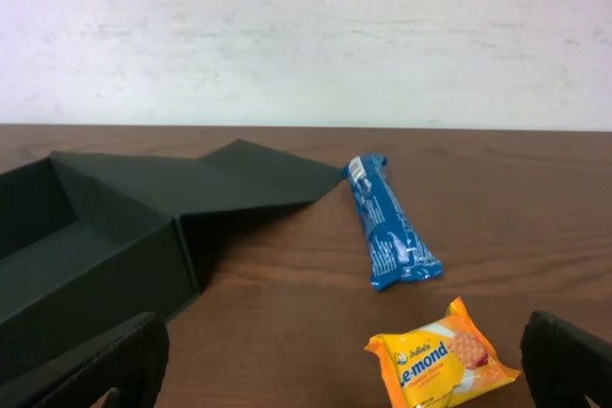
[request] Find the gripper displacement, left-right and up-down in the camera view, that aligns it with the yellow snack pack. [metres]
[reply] right by 0.06, down by 0.12
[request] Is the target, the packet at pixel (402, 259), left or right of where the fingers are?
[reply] right
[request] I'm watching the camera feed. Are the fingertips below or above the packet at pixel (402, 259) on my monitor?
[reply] below
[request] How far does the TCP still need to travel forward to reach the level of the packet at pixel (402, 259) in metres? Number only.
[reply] 0.18
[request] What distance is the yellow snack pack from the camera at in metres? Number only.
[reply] 0.23
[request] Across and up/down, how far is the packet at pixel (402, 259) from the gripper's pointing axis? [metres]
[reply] right by 0.05, down by 0.09
